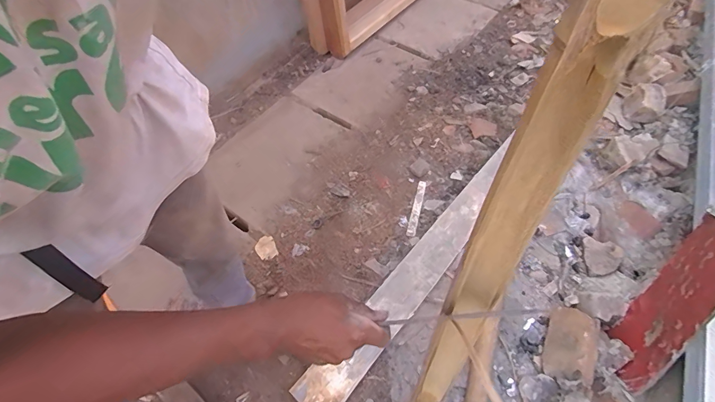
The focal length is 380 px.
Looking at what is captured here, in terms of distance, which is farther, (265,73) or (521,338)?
(265,73)

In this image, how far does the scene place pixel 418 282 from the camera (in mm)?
1068

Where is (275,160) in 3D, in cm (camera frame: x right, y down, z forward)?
(-32.2, -16.1, 148.2)

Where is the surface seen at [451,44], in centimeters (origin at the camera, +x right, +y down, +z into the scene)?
(46.7, -77.4, 186.4)

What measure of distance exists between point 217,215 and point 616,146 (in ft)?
4.451

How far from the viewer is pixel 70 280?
1.350 ft

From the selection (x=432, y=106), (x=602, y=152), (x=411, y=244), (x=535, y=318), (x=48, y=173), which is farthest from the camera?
(x=432, y=106)

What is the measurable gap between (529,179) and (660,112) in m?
1.548

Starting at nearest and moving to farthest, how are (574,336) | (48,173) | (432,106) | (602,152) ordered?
1. (48,173)
2. (574,336)
3. (602,152)
4. (432,106)

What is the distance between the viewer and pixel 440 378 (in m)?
0.653

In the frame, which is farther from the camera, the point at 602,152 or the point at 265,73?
the point at 265,73

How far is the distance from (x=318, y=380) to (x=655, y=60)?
1.796 m

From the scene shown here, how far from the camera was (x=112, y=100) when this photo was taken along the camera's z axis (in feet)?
0.904

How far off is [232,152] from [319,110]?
0.409 metres

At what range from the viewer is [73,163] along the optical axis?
272 millimetres

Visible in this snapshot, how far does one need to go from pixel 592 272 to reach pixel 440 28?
1398mm

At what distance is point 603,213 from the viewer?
3.974 feet

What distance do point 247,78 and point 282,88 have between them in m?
0.170

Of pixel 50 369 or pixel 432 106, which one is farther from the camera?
pixel 432 106

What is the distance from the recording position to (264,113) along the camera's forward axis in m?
1.635

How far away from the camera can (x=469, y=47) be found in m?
1.825

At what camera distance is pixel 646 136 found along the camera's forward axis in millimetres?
1394

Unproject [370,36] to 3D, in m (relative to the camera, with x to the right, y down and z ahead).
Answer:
(0.063, -0.832, 1.898)
